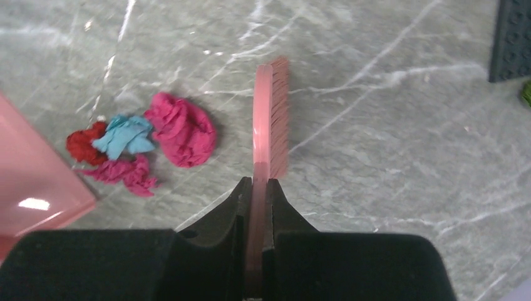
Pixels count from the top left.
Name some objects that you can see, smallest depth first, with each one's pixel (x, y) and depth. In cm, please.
crumpled red cloth: [78, 143], 24.3 cm
crumpled light blue cloth: [123, 132], 24.3 cm
crumpled red cloth: [185, 133], 24.7 cm
crumpled red cloth: [134, 175], 26.1 cm
pink plastic dustpan: [38, 190], 28.2 cm

